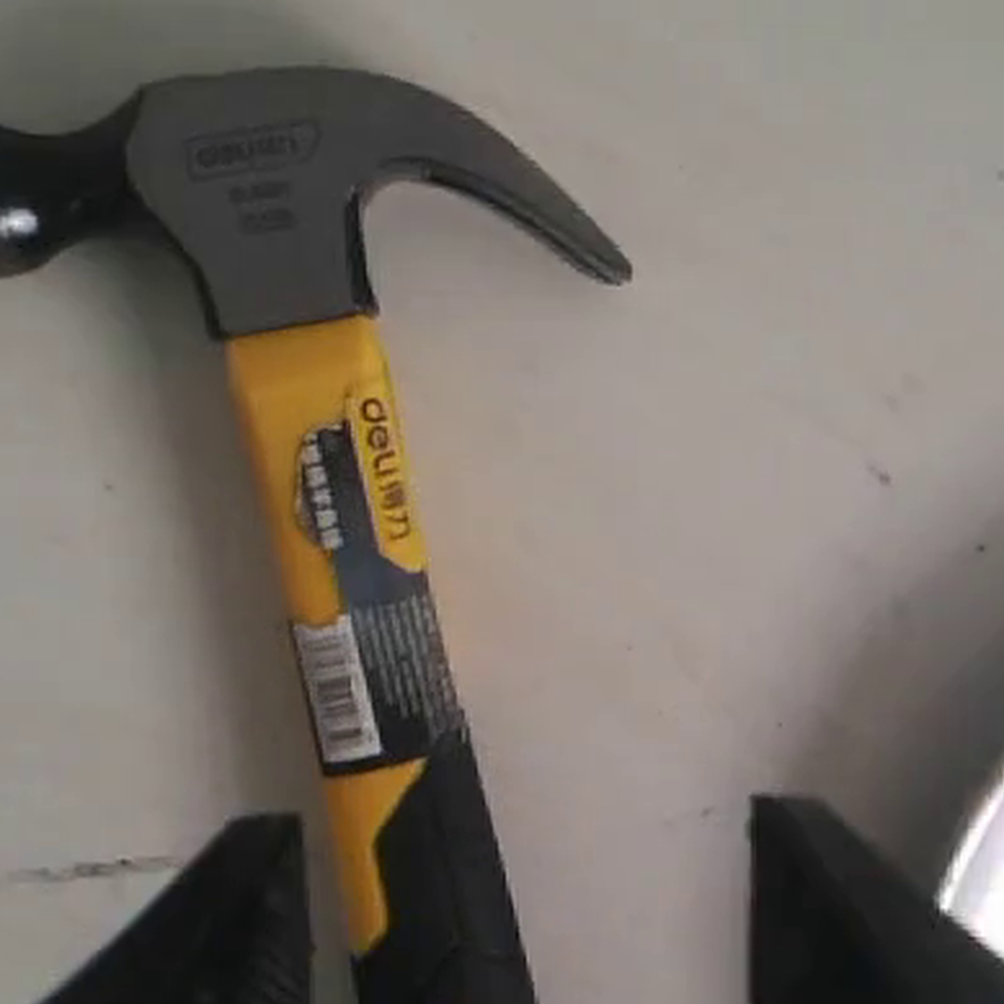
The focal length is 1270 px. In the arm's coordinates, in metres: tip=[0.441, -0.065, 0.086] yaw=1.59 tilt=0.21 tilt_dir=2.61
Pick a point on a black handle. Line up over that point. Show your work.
Black handle: at (447, 1000)
Going straight down, the gripper lands at: (457, 657)
Offset right in the image ≈ -0.002 m
Offset up in the image ≈ -0.055 m
Image right, in the arm's axes = (cos(yaw), sin(yaw)) = (cos(1.59), sin(1.59)) = (-0.019, 1.000)
Image up, in the arm's axes = (-sin(yaw), cos(yaw)) = (-1.000, -0.019)
Move = offset right × image right + offset up × image up = -0.002 × (-0.019, 1.000) + (-0.055) × (-1.000, -0.019) = (0.055, -0.001) m
Target = tip + move = (0.441, -0.065) + (0.055, -0.001) = (0.496, -0.066) m
Length of the move = √(0.055² + (-0.001)²) = 0.055 m
Lined up already (within 0.02 m)? 0.055 ≥ 0.02, so no
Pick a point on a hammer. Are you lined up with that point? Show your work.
Hammer: at (251, 169)
Going straight down, the gripper lands at: (457, 657)
Offset right in the image ≈ -0.031 m
Offset up in the image ≈ 0.077 m
Image right, in the arm's axes = (cos(yaw), sin(yaw)) = (cos(1.59), sin(1.59)) = (-0.019, 1.000)
Image up, in the arm's axes = (-sin(yaw), cos(yaw)) = (-1.000, -0.019)
Move = offset right × image right + offset up × image up = -0.031 × (-0.019, 1.000) + 0.077 × (-1.000, -0.019) = (-0.076, -0.032) m
Target = tip + move = (0.441, -0.065) + (-0.076, -0.032) = (0.365, -0.097) m
Length of the move = √((-0.076)² + (-0.032)²) = 0.082 m
Lined up (within 0.02 m)? 0.082 ≥ 0.02, so no
